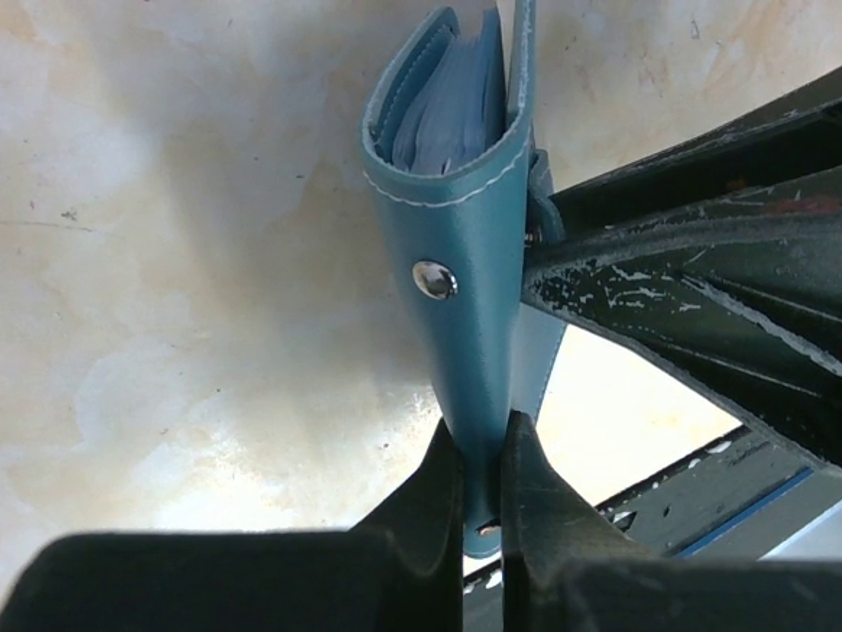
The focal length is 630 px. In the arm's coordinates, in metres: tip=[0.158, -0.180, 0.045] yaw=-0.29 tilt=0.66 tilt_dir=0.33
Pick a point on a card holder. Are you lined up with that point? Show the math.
Card holder: pixel (450, 216)
Spot straight below the gripper: (420, 362)
Offset right in the image: about -0.028 m (measured parallel to the ground, though from here the point appears right of the landing spot)
Offset up in the image: about 0.065 m
Image right, in the arm's axes = (cos(yaw), sin(yaw)) = (cos(-0.29), sin(-0.29)) = (0.958, -0.286)
Image up, in the arm's axes = (-sin(yaw), cos(yaw)) = (0.286, 0.958)
Move = offset right * image right + offset up * image up = -0.028 * (0.958, -0.286) + 0.065 * (0.286, 0.958) = (-0.008, 0.070) m
New position = tip + move = (0.158, -0.180) + (-0.008, 0.070) = (0.150, -0.110) m
Distance to move = sqrt((-0.008)^2 + 0.070^2) = 0.070 m
Lined up (within 0.02 m)? 0.070 >= 0.02, so no
